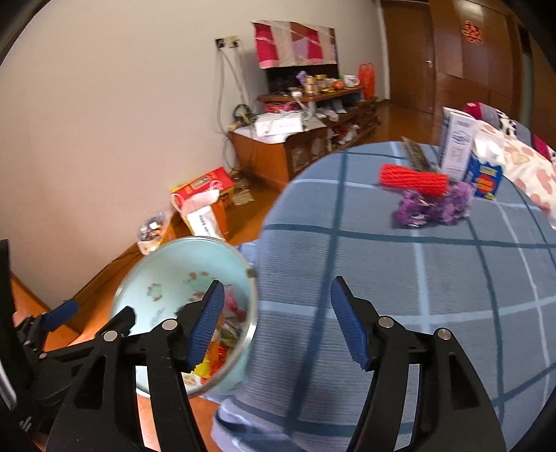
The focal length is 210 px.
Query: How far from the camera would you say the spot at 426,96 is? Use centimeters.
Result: 233.7 cm.
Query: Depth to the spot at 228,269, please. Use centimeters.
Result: 29.6 cm.
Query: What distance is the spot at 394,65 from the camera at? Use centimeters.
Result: 244.3 cm.
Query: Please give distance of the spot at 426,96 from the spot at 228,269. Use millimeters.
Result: 3941 mm.
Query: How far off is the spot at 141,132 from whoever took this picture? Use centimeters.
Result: 93.9 cm.
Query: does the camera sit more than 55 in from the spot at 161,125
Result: No.
